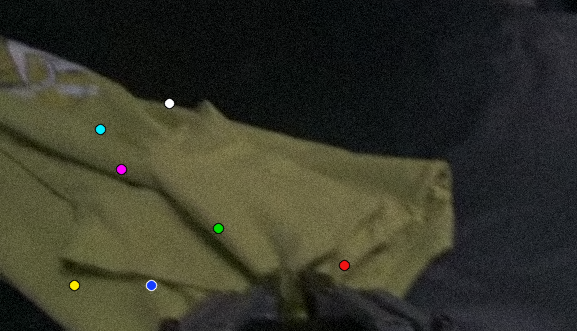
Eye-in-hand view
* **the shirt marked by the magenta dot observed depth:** 11.7 inches
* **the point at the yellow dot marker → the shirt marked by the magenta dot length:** 3.4 inches
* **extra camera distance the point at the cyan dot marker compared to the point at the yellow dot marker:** 2.9 inches
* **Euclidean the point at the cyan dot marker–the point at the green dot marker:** 5.8 inches
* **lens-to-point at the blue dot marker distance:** 10.0 inches
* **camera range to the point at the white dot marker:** 15.2 inches
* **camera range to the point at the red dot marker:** 9.9 inches
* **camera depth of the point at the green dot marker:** 10.2 inches
